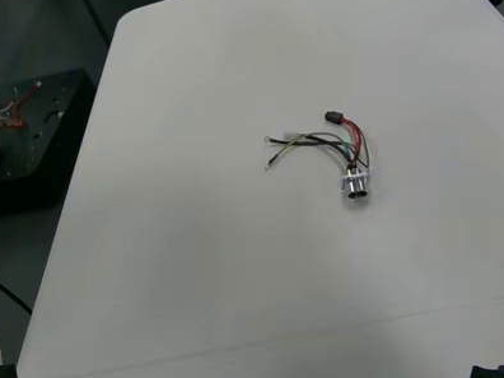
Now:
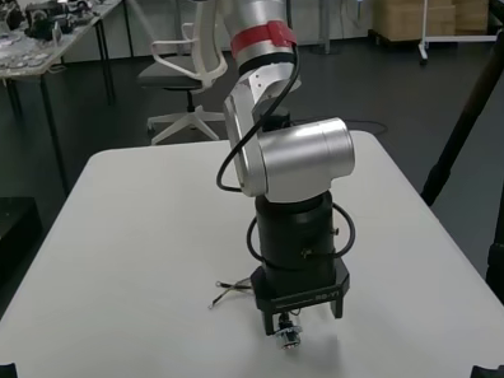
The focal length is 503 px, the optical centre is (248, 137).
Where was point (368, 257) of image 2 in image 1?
[431, 83]
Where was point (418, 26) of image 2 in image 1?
out of view
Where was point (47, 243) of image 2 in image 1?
[92, 122]
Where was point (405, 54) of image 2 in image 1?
out of view
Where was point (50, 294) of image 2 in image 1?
[104, 174]
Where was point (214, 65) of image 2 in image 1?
out of view
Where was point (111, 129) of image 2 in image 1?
out of view
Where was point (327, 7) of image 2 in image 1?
out of view
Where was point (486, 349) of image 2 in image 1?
out of view
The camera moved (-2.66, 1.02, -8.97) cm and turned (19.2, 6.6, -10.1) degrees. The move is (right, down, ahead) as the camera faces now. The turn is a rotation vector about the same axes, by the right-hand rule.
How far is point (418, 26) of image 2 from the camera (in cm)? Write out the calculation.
Match in image 1: out of view, so can't triangulate
Estimated depth ≈ 472.2 cm
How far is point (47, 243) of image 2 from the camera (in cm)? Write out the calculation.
Match in image 1: (92, 122)
Lens distortion: small
With the camera's turn undone = (92, 122) rotated by (-19.2, -6.6, 10.1) degrees = (8, 262)
Shift in x = 8 - 47 = -39 px
Pixels from centre = 8 - 248 = -240 px
Depth = (focal length · move right - pixels from centre · move ahead) / shift = (503 · (-2.66) - (-240) · (-8.97)) / (-39) = (-1337.98 - 2152.8) / (-39) = -3490.78 / (-39) = 89.5 cm
